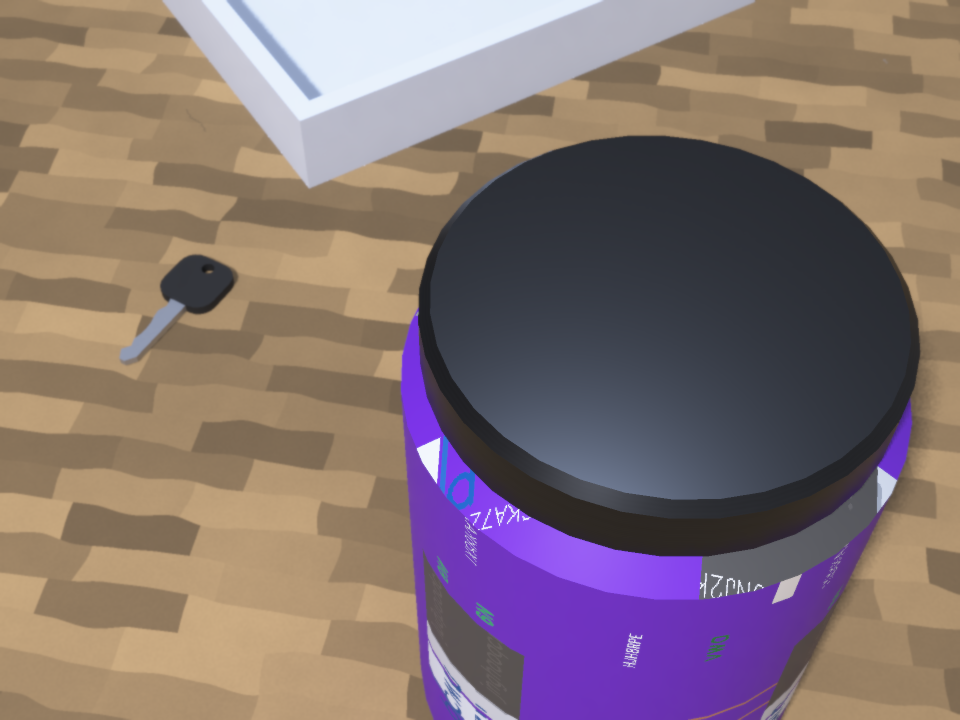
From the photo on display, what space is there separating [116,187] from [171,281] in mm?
51

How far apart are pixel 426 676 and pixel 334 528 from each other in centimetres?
6.2

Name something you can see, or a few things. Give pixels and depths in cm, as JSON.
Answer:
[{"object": "jar", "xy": [646, 432], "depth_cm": 18.8}]

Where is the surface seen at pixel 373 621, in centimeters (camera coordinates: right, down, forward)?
(-2.7, 6.6, 32.1)

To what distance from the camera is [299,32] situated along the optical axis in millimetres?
463

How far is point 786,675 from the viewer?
0.782 ft

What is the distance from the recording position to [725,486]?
18.2 centimetres

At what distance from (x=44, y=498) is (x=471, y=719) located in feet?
0.478

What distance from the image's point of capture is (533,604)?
0.678 feet

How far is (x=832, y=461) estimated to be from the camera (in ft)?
0.607

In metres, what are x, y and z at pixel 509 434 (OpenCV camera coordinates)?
(0.004, 0.011, 0.188)

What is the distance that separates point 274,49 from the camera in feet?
1.499

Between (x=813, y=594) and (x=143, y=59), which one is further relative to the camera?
(x=143, y=59)

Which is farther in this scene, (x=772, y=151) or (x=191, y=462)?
(x=772, y=151)

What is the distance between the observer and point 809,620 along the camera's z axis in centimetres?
21.9

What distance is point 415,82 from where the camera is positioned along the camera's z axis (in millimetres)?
411

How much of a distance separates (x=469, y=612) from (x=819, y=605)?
0.061 metres

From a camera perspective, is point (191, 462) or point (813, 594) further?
point (191, 462)
